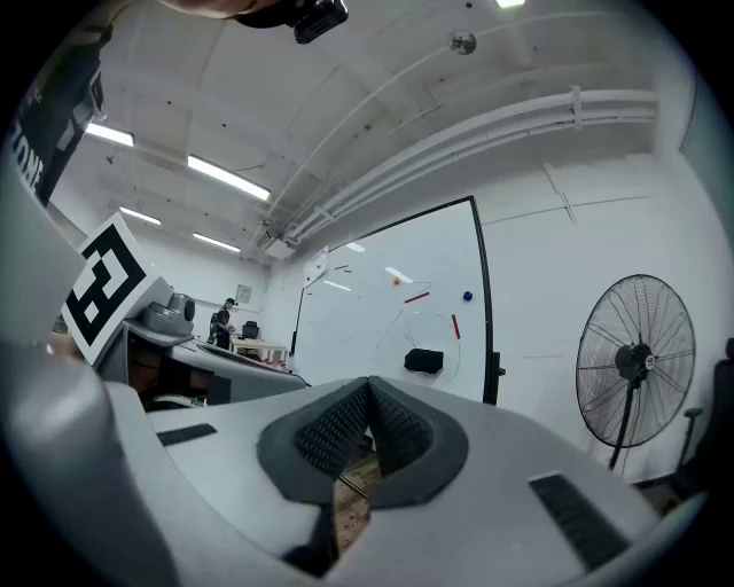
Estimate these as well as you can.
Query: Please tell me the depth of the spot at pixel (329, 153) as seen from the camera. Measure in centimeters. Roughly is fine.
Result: 236 cm
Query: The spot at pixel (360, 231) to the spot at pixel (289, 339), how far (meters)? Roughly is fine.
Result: 2.84 m
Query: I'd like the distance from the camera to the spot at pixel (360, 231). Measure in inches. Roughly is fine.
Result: 99 in
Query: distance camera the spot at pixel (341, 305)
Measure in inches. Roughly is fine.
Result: 37 in
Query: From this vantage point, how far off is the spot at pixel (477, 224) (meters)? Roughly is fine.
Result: 0.54 m
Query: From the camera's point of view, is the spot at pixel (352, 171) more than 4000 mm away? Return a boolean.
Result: false
